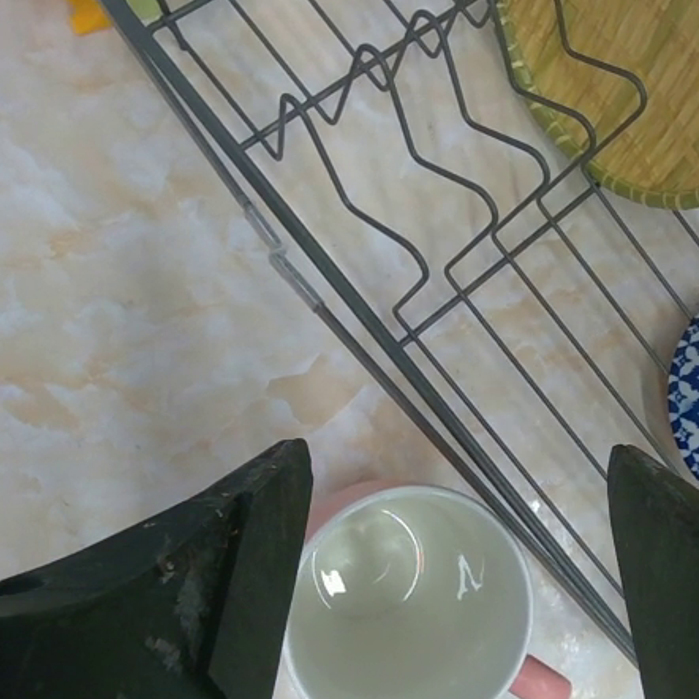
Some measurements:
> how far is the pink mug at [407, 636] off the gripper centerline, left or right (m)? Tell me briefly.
Around 0.019 m left.
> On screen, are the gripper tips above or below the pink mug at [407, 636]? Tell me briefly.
In the shot, the gripper tips are above the pink mug at [407, 636].
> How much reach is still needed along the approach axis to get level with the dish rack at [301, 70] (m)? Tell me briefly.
0.239 m ahead.
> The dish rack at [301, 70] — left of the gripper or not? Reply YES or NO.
YES.
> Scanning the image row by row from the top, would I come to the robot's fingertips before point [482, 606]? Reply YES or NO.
YES.
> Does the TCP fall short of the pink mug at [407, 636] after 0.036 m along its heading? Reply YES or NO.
NO.
